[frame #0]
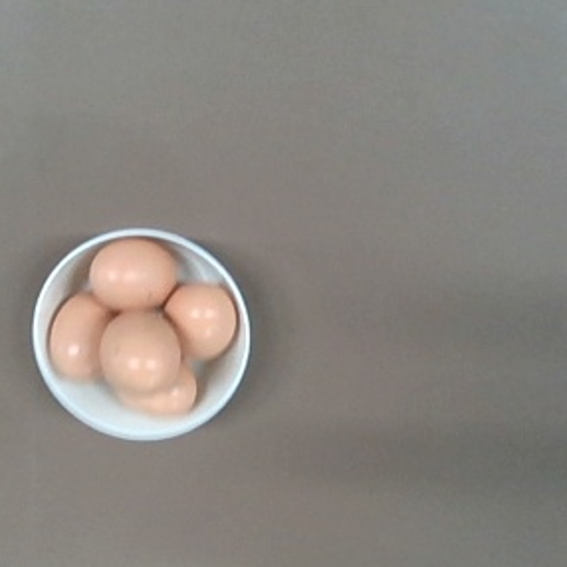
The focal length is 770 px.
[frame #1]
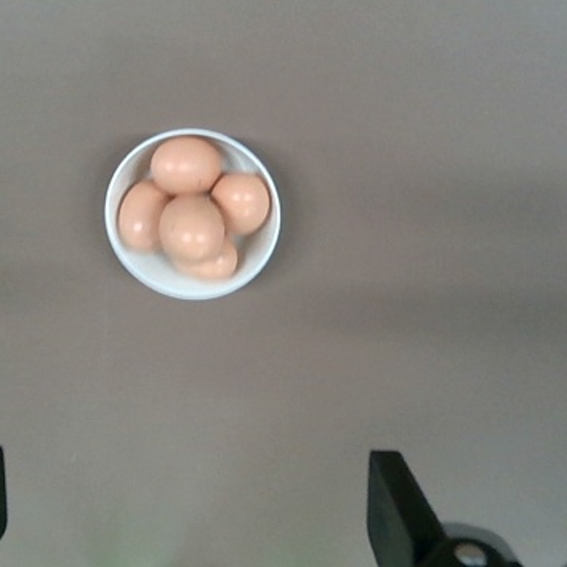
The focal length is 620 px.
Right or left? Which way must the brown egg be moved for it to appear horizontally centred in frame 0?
Right.
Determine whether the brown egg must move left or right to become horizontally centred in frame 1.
Right.
